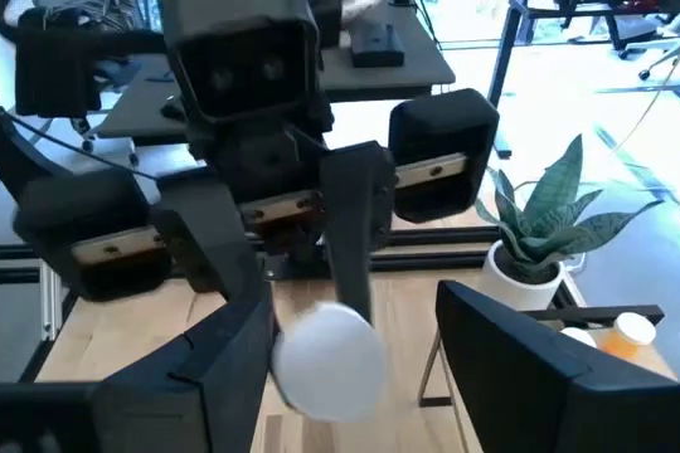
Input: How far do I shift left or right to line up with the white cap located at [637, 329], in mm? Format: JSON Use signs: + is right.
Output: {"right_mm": 245}
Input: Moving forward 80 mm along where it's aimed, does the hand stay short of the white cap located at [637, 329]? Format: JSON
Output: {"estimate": true}
